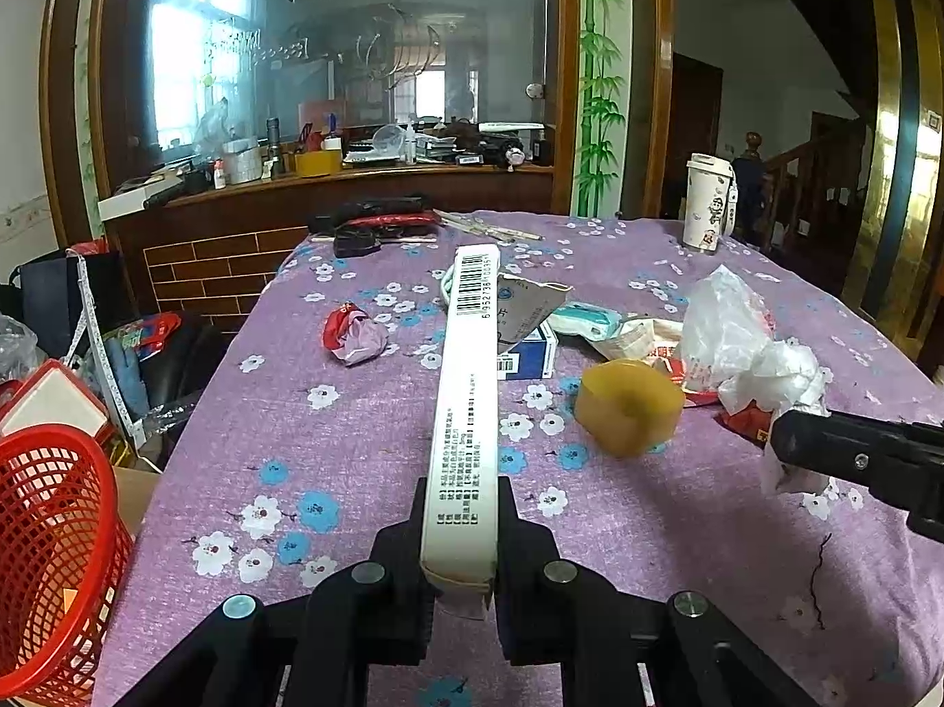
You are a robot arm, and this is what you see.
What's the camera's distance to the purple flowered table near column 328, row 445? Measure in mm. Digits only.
257
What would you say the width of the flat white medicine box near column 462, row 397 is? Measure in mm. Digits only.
15
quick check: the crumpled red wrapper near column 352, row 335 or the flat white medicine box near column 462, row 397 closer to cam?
flat white medicine box
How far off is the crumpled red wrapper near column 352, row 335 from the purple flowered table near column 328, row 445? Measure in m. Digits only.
0.108
